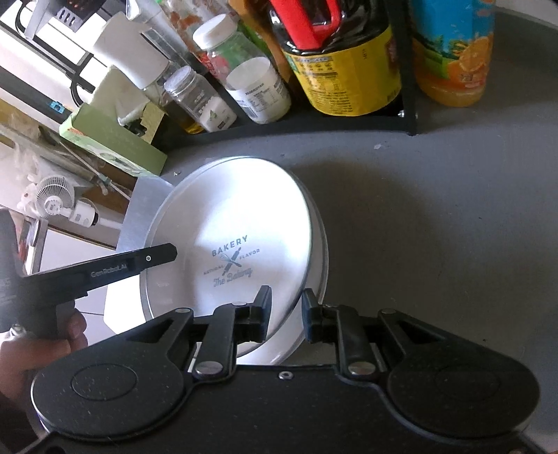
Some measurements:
Guess how far point (131, 106) is from the lens. Report lengths in millimeters. No need to be exact.
The range from the camera to point (131, 106) is 329 mm.

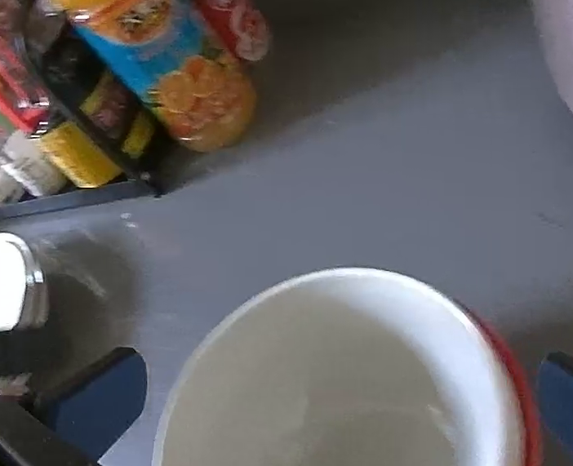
Guess how far point (250, 356) is from the lens. Report lengths in millimeters. No need to be exact.
The range from the camera to point (250, 356) is 296 mm.

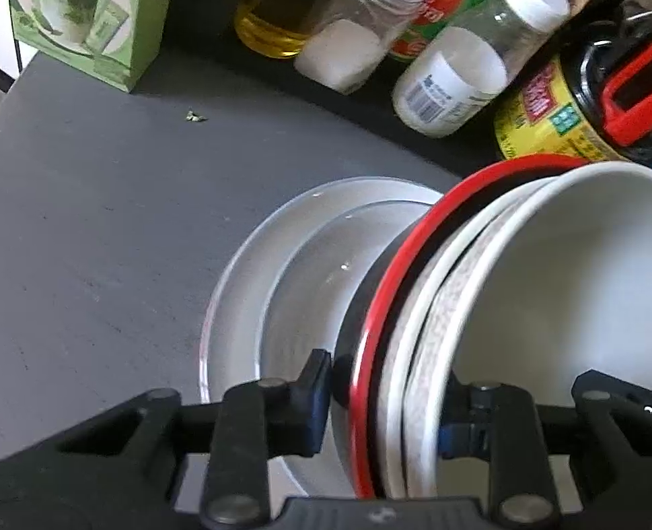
Guess how far point (120, 361) is from the lens. Report lengths in millimeters. No need to be exact.
The range from the camera to point (120, 361) is 240 mm.

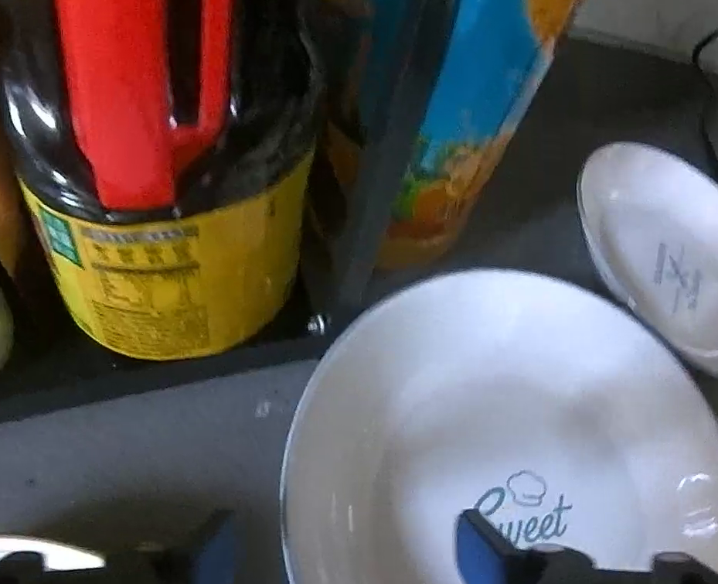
Guess how far point (234, 502) is from the lens. Report lengths in millimeters. No need to be exact.
The range from the camera to point (234, 502) is 212 mm.

